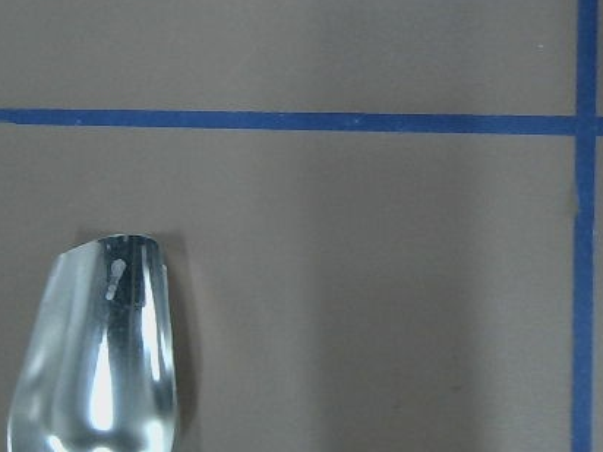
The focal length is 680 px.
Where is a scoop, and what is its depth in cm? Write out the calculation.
Pixel: (95, 400)
Edges: (25, 360), (171, 360)
Size in the image = 171 - 25 = 146 px
Physical size: about 8.4 cm
Depth = focal length * physical size / size in the image = 680 * 8.4 / 146 = 39.1 cm
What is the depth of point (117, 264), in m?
0.38
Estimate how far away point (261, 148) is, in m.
0.38
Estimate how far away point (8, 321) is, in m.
0.41
